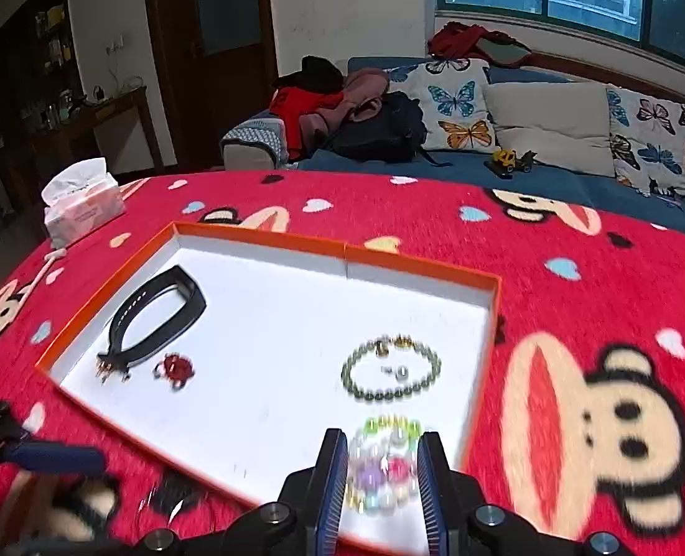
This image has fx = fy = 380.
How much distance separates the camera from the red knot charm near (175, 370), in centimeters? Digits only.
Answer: 23.3
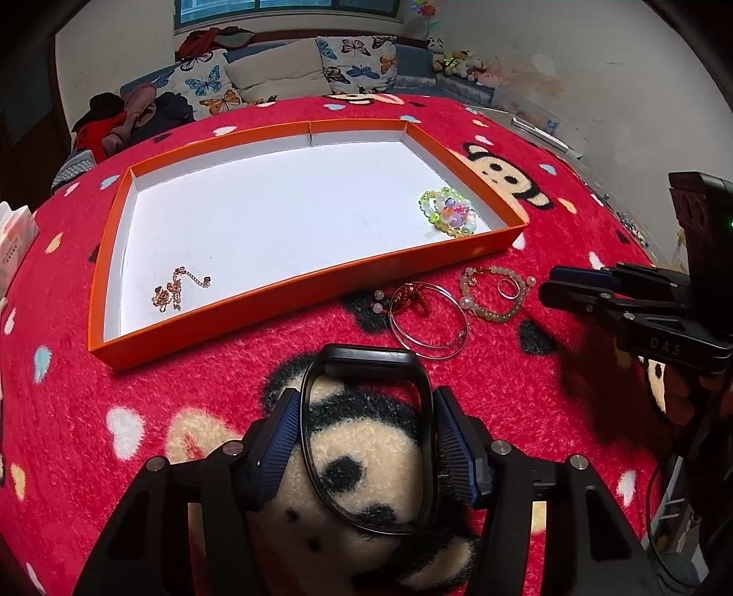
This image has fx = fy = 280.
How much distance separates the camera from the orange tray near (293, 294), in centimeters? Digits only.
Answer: 13.4
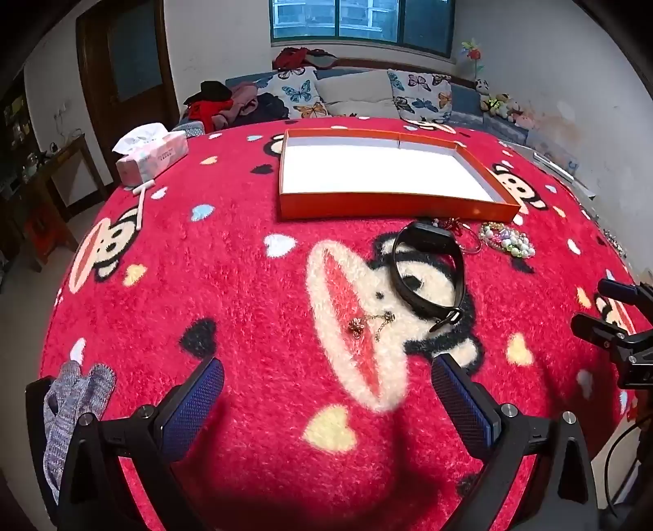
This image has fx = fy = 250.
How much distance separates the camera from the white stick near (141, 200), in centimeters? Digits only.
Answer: 27.7
